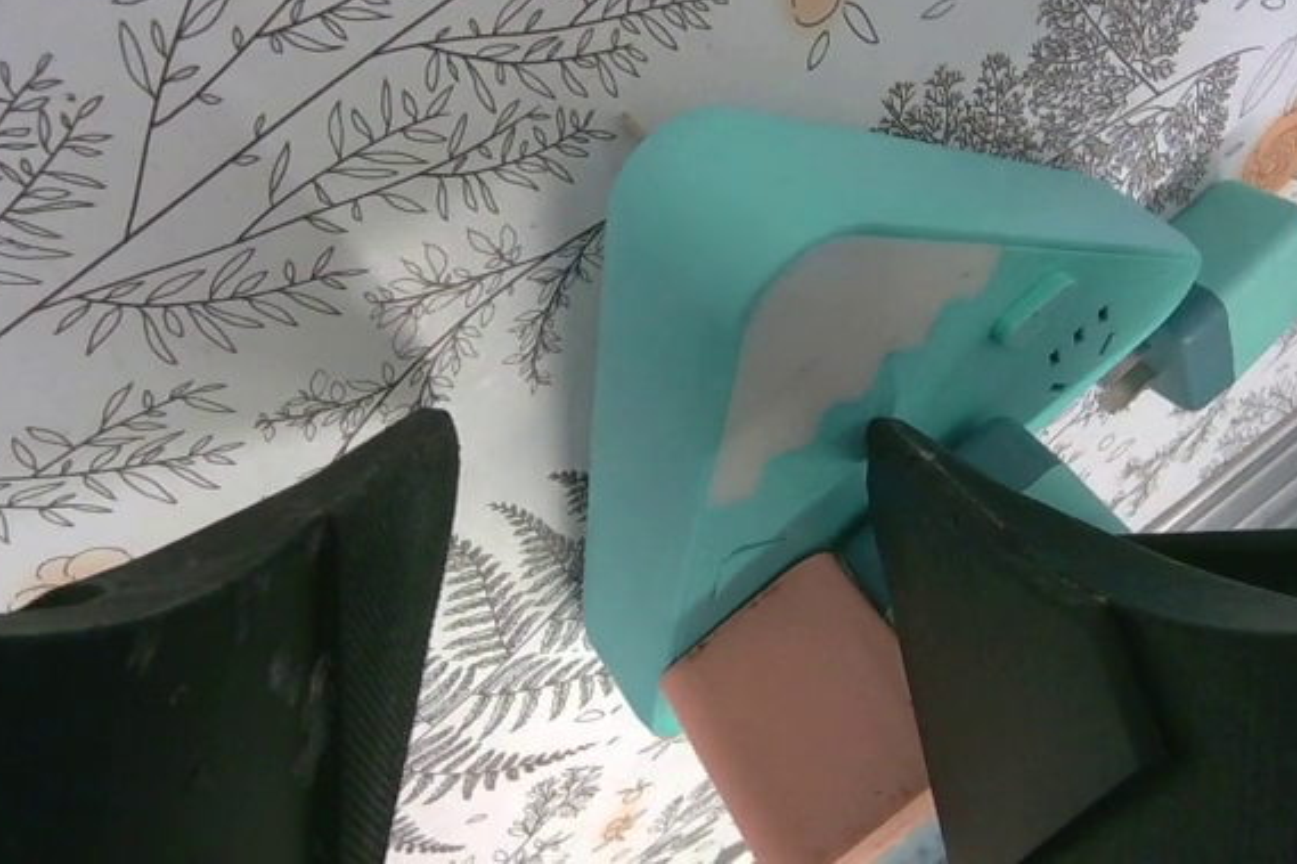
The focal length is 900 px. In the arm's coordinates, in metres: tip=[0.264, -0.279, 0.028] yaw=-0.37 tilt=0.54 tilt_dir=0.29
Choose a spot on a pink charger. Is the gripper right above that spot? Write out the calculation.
Pink charger: at (808, 705)
Where the gripper would land: (657, 431)
Offset right in the picture ≈ 0.013 m
Offset up in the picture ≈ -0.040 m
Picture right, in the arm's axes = (cos(yaw), sin(yaw)) = (cos(-0.37), sin(-0.37)) = (0.932, -0.362)
Picture up, in the arm's axes = (-sin(yaw), cos(yaw)) = (0.362, 0.932)
Move = offset right · picture right + offset up · picture up = 0.013 · (0.932, -0.362) + (-0.040) · (0.362, 0.932) = (-0.002, -0.042) m
Goal = tip + move = (0.264, -0.279) + (-0.002, -0.042) = (0.262, -0.321) m
Length of the move = √((-0.002)² + (-0.042)²) = 0.042 m
Lined up (within 0.02 m)? 0.042 ≥ 0.02, so no
